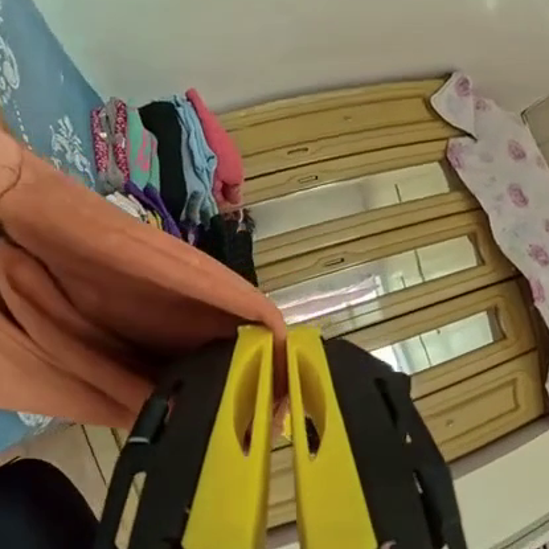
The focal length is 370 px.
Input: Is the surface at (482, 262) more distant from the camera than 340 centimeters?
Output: No.
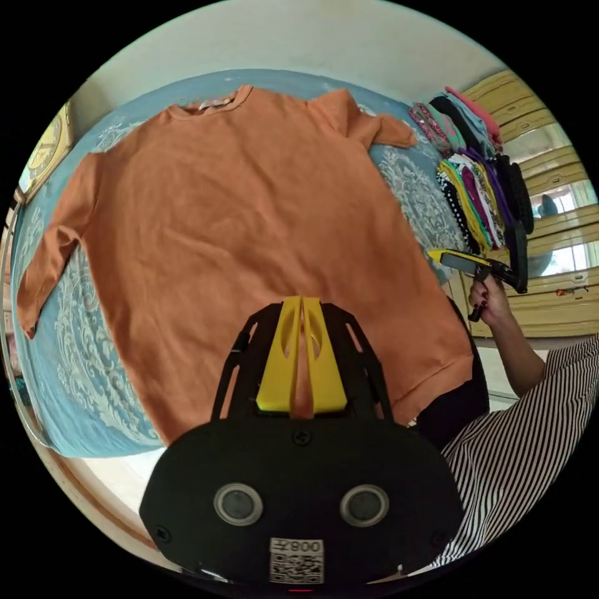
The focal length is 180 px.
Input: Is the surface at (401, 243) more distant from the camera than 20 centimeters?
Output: Yes.
